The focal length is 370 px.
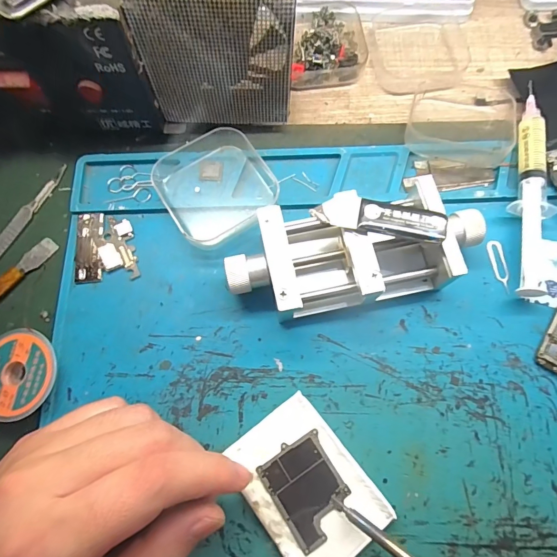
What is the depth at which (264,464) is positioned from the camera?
182mm

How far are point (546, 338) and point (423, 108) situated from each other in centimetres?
16.5

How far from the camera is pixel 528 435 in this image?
7.49 inches

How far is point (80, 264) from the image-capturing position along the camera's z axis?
217mm

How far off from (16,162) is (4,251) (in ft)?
0.190

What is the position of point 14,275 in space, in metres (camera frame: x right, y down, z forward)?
(-0.154, -0.002, 0.217)

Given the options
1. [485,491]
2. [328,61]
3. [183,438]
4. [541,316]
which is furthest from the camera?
[328,61]

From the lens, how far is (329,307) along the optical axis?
0.663 ft

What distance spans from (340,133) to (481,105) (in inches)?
3.95

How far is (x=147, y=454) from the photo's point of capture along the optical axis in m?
0.144

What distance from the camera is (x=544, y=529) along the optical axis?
0.177m

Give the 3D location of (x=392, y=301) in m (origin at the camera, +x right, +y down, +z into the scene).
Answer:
(0.065, 0.013, 0.212)

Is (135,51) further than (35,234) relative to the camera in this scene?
No

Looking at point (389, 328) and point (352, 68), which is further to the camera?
point (352, 68)

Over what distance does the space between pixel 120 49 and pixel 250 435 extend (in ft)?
0.655

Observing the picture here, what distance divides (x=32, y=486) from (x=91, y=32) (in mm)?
191

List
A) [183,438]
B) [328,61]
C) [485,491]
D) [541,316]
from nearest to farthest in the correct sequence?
[183,438] < [485,491] < [541,316] < [328,61]

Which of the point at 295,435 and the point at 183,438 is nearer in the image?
the point at 183,438

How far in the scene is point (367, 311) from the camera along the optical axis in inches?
8.25

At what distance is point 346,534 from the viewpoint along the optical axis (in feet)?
0.571

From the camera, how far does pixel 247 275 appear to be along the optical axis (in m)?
0.193

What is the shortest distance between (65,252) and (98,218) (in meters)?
0.028

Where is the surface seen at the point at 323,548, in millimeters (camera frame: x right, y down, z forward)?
(21, 126, 173)
